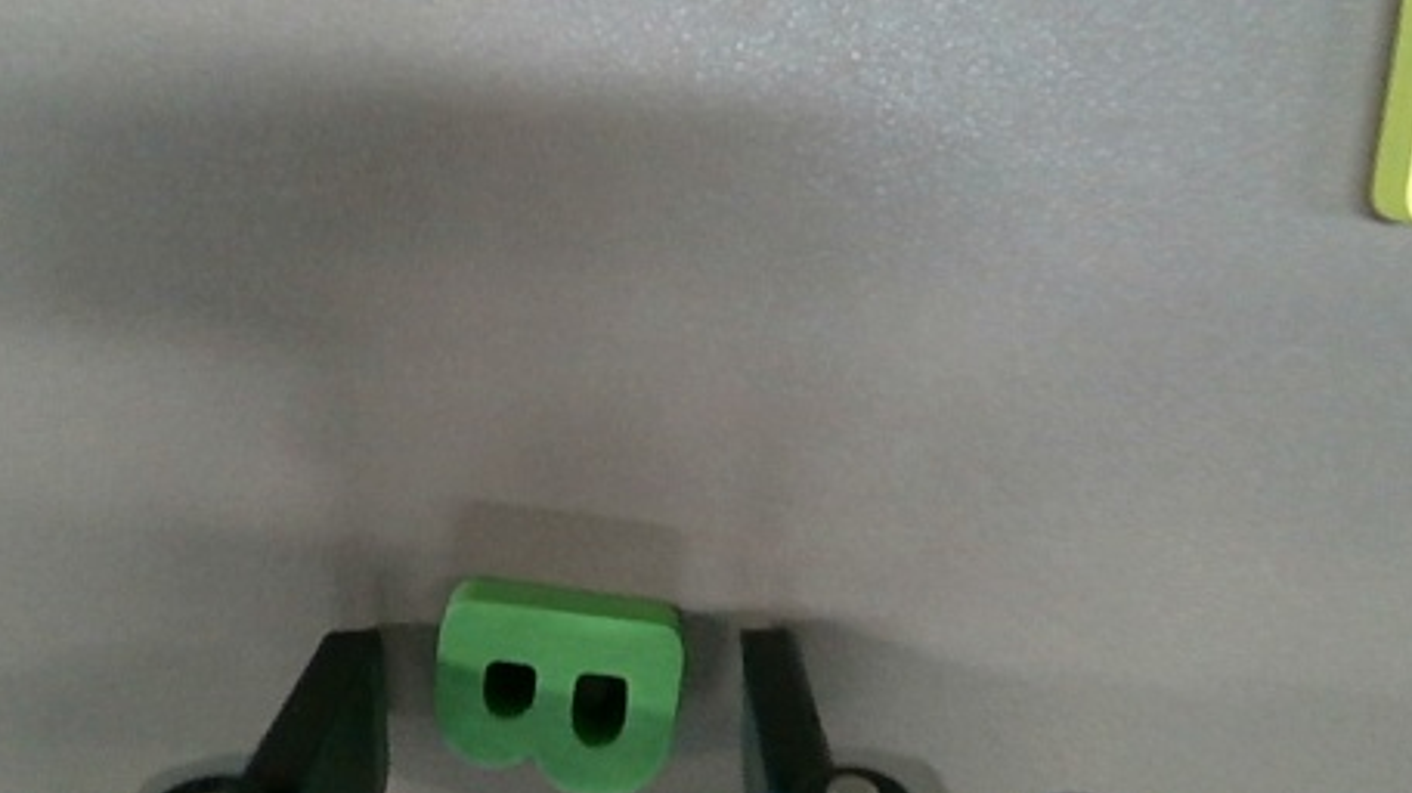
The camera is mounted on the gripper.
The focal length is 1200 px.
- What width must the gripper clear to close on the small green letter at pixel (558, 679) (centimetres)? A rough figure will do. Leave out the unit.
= 3
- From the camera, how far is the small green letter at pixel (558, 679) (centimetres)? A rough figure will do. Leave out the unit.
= 15
